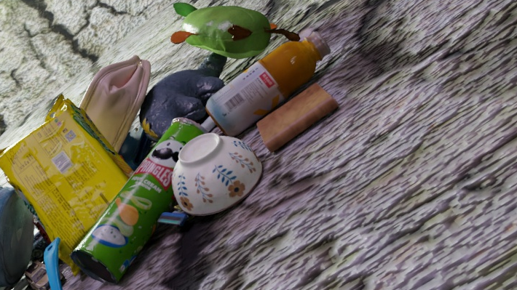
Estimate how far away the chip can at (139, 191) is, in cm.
86.5
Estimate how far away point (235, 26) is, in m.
1.136
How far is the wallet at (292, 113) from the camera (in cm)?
85.8
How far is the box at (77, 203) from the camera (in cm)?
104.2
